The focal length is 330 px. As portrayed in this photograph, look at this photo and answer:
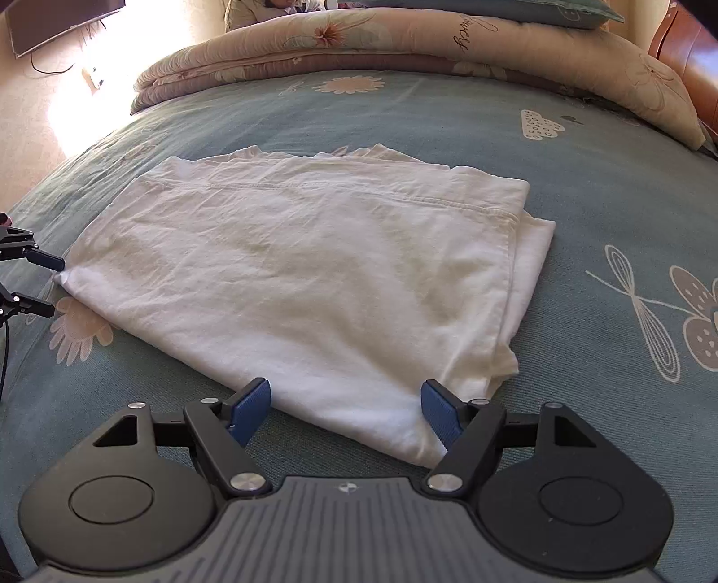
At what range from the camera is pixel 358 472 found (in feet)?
0.469

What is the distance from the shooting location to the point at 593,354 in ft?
0.522

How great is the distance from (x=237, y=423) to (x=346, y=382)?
0.248 ft

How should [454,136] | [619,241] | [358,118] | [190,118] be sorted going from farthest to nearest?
[190,118] → [358,118] → [454,136] → [619,241]

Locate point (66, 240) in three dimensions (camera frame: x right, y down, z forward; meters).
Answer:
(-0.412, -0.099, 0.355)

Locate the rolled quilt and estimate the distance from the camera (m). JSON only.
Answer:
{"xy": [359, 45], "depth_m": 0.610}

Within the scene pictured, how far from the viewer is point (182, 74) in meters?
0.867

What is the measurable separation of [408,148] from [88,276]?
0.378 meters

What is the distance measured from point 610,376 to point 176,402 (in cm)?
26.1

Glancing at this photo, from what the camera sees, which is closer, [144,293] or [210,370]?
[210,370]

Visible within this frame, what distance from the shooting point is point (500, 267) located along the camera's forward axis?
0.657 ft

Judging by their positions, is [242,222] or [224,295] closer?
[224,295]

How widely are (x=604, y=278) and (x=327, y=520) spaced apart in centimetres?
24.8

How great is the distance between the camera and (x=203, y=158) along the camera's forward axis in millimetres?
408

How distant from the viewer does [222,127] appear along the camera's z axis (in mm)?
489

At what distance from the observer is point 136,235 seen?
0.298 metres

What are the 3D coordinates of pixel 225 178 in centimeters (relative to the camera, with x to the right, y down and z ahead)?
(-14.3, -15.3, 35.4)

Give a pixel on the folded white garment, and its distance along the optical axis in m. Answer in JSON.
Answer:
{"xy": [314, 277], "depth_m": 0.214}

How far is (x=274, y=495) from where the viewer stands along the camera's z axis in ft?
0.177
